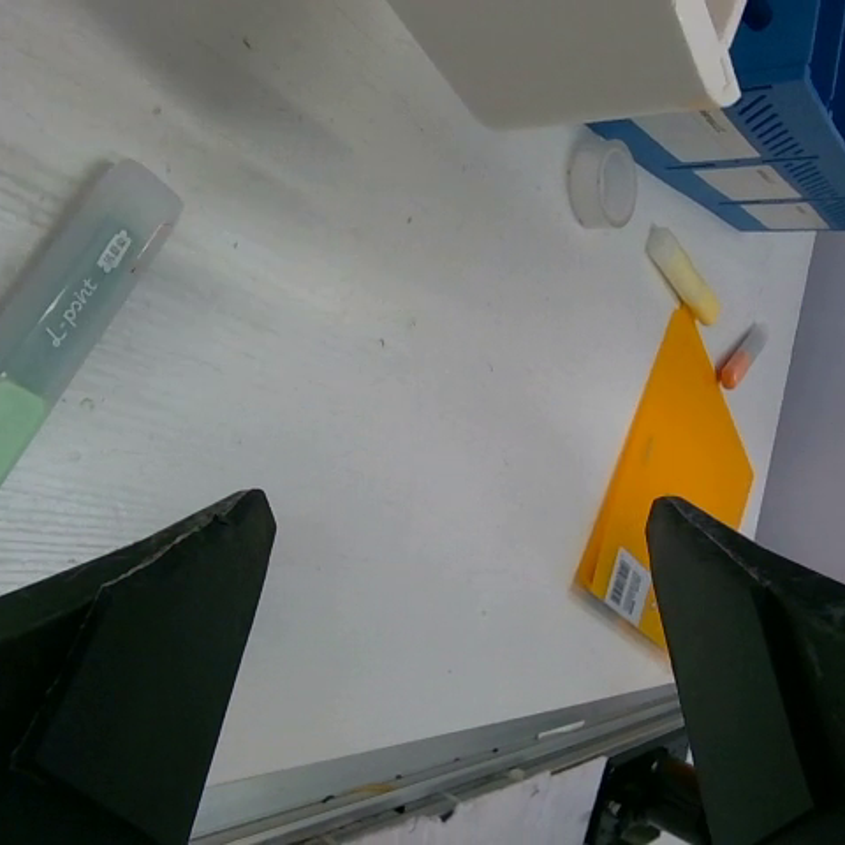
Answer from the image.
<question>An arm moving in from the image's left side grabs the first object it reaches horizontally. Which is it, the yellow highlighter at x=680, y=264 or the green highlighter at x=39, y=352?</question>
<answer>the green highlighter</answer>
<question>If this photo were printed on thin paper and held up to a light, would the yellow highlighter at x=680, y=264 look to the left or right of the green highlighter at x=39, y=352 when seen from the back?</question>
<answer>left</answer>
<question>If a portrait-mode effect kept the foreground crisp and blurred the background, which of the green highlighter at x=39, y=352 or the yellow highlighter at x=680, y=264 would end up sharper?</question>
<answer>the green highlighter</answer>
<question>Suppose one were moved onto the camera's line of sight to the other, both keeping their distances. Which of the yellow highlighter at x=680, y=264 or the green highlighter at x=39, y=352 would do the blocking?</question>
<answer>the green highlighter</answer>
